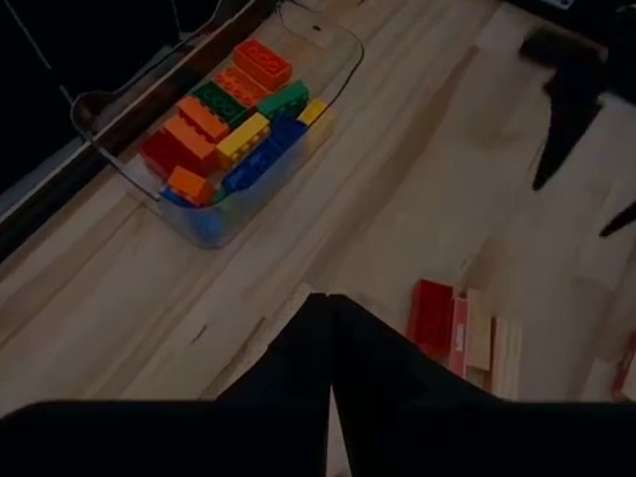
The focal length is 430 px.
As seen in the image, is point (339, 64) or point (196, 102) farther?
point (339, 64)

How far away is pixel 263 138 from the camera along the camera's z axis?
47.8 centimetres

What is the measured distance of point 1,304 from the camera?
0.40 meters

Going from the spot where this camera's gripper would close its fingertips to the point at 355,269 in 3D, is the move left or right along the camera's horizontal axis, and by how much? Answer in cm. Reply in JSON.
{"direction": "right", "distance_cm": 3.5}

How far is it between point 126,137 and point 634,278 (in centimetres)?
58.7

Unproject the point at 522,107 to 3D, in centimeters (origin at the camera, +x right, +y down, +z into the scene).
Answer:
(27.2, -17.4, 58.8)

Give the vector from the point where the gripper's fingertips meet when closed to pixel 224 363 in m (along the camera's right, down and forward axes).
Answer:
(-0.092, 0.097, 0.287)

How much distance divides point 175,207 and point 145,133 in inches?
5.46

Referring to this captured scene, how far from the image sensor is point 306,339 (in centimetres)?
7.8

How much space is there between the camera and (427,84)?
59.1 cm

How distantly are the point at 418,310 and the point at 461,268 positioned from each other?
0.265ft

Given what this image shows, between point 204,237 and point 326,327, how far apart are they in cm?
36.8

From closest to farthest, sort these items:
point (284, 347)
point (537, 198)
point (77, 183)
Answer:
point (284, 347)
point (77, 183)
point (537, 198)

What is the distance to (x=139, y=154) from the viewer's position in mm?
467

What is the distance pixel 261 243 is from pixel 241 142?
0.11 m

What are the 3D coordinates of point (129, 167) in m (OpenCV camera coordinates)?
(-0.212, -0.079, 0.469)

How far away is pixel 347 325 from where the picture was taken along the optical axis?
0.284ft

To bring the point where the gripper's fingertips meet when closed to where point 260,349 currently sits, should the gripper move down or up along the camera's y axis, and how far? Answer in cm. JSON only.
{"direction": "down", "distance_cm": 8.5}

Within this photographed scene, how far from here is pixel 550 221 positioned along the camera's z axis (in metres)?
0.51

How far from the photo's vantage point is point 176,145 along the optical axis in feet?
1.48

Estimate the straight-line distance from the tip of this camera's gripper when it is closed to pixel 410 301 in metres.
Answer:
0.35

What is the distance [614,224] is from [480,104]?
302 mm

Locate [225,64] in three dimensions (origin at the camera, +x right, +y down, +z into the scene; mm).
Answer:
(-121, -227, 554)

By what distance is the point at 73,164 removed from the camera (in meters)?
0.45

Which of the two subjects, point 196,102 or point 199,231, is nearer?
point 199,231

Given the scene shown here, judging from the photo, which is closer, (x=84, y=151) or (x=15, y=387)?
(x=15, y=387)

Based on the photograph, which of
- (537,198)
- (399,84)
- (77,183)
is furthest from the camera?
(399,84)
